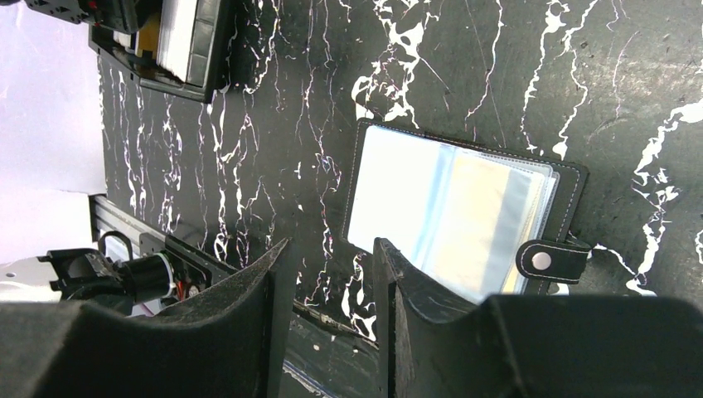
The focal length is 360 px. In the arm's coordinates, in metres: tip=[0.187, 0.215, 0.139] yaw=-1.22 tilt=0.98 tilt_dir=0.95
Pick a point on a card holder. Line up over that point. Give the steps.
Card holder: at (423, 170)
Where the gripper would land: (452, 212)
Gap right in the picture ≈ -0.022 m
Gap up in the picture ≈ 0.027 m
Picture right, in the arm's axes = (cos(yaw), sin(yaw)) = (cos(-1.22), sin(-1.22)) = (0.344, -0.939)
Picture up, in the arm's axes = (-sin(yaw), cos(yaw)) = (0.939, 0.344)
Move = gap right · picture right + gap up · picture up = -0.022 · (0.344, -0.939) + 0.027 · (0.939, 0.344) = (0.018, 0.030) m
New position = tip + move = (0.187, 0.215) + (0.018, 0.030) = (0.205, 0.245) m
Length of the move = √(0.018² + 0.030²) = 0.035 m
Lined up before moving (within 0.02 m)? 0.035 ≥ 0.02, so no
